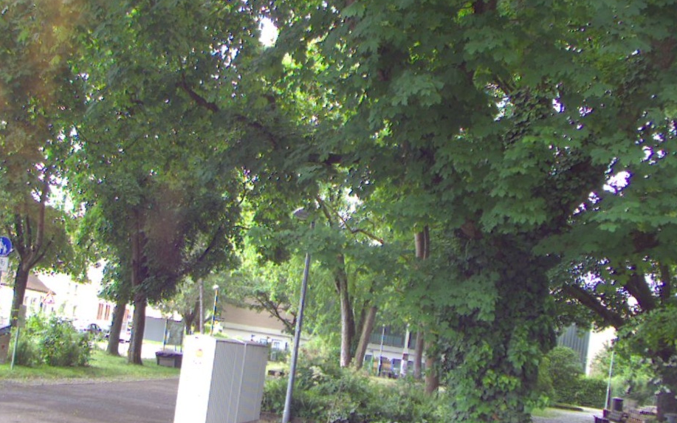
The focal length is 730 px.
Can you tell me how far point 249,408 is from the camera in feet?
31.4

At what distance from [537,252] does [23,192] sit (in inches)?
341

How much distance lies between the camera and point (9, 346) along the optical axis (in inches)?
585

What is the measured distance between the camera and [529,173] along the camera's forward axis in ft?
20.8

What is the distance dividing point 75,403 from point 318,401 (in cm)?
488

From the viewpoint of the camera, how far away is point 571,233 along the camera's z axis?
8665 millimetres

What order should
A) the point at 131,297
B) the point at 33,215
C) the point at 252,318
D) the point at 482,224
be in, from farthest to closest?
the point at 252,318
the point at 33,215
the point at 131,297
the point at 482,224

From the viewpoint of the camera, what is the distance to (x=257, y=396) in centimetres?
988

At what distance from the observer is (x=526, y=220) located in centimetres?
664

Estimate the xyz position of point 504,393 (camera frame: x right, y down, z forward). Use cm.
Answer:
(193, 205, 859)

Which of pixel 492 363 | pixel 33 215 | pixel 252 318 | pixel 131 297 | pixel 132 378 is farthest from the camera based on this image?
pixel 252 318

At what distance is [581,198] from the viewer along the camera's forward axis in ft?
28.2

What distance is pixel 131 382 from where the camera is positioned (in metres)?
19.4

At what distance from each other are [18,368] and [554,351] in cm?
1322

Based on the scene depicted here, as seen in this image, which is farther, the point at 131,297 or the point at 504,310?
the point at 131,297

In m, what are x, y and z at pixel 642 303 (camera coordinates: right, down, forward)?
(10.51, 3.18, 26.76)

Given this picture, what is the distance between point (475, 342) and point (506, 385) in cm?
59

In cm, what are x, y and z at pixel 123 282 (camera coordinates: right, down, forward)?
(-802, 251, 2644)

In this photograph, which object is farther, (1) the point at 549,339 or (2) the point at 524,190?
(1) the point at 549,339

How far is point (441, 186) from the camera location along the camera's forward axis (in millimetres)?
7869

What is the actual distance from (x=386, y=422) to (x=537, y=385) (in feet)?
23.0

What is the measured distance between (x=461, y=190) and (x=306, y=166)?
2932 mm

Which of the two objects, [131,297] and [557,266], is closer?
[557,266]
